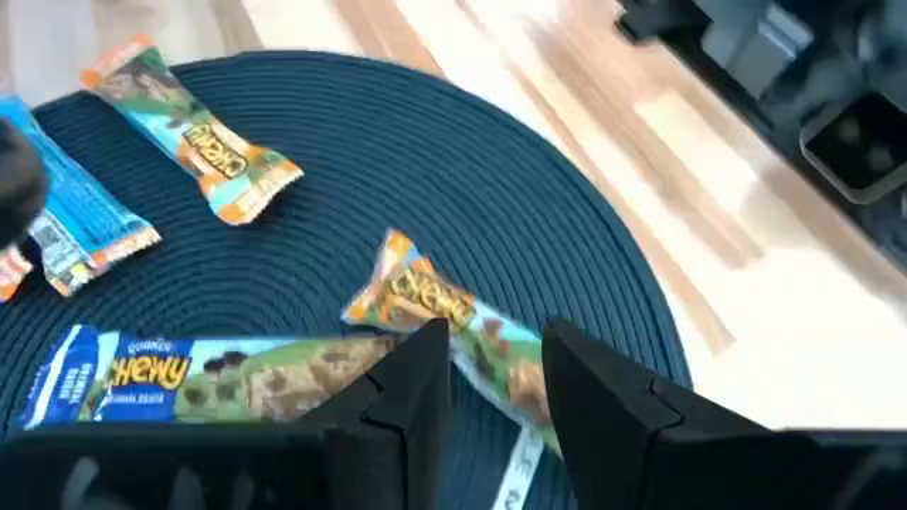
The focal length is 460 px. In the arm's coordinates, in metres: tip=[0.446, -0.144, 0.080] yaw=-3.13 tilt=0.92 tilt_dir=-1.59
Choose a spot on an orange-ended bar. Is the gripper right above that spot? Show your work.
Orange-ended bar: pixel (424, 301)
Where the gripper would land: (475, 424)
Error right in the image ≈ -0.021 m
Error up in the image ≈ 0.043 m
Image right, in the arm's axes = (cos(yaw), sin(yaw)) = (cos(-3.13), sin(-3.13)) = (-1.000, -0.012)
Image up, in the arm's axes = (-sin(yaw), cos(yaw)) = (0.012, -1.000)
Move = error right × image right + error up × image up = -0.021 × (-1.000, -0.012) + 0.043 × (0.012, -1.000) = (0.022, -0.043) m
New position = tip + move = (0.446, -0.144) + (0.022, -0.043) = (0.468, -0.187) m
Distance to move = √(0.022² + (-0.043)²) = 0.048 m
Lined up (within 0.02 m)? 0.048 ≥ 0.02, so no
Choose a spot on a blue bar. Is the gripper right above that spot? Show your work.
Blue bar: pixel (186, 376)
Where the gripper would land: (475, 424)
Error right in the image ≈ -0.106 m
Error up in the image ≈ 0.011 m
Image right, in the arm's axes = (cos(yaw), sin(yaw)) = (cos(-3.13), sin(-3.13)) = (-1.000, -0.012)
Image up, in the arm's axes = (-sin(yaw), cos(yaw)) = (0.012, -1.000)
Move = error right × image right + error up × image up = -0.106 × (-1.000, -0.012) + 0.011 × (0.012, -1.000) = (0.106, -0.010) m
New position = tip + move = (0.446, -0.144) + (0.106, -0.010) = (0.552, -0.154) m
Distance to move = √(0.106² + (-0.010)²) = 0.106 m
Lined up (within 0.02 m)? 0.106 ≥ 0.02, so no
